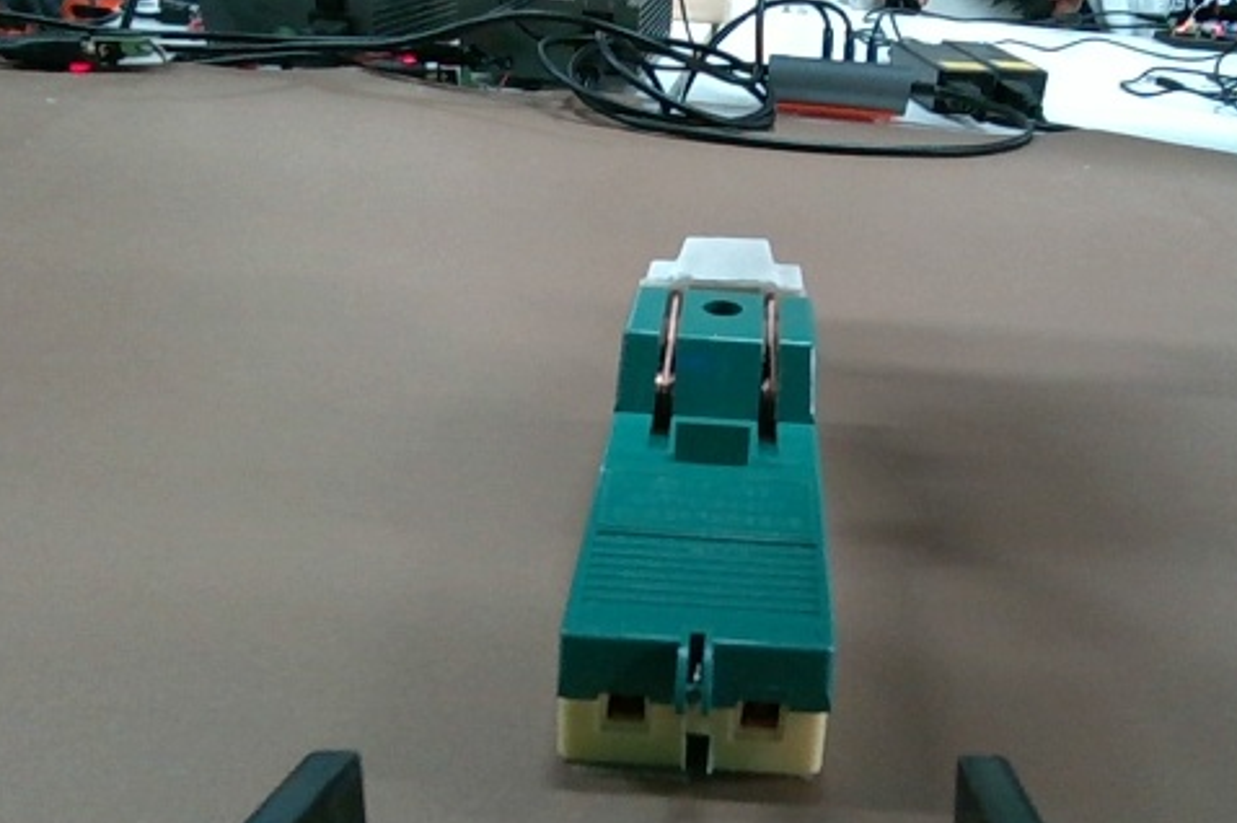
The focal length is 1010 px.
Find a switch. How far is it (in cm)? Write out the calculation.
Pixel: (700, 526)
Edges: (591, 508), (824, 508)
Size in the image = 824 - 591 = 233 px
Actual size ≈ 4.2 cm
Distance = focal length * actual size / size in the image = 1010 * 4.2 / 233 = 18.2 cm
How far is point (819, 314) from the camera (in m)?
0.35
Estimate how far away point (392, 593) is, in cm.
20.2
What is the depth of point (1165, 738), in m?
0.18
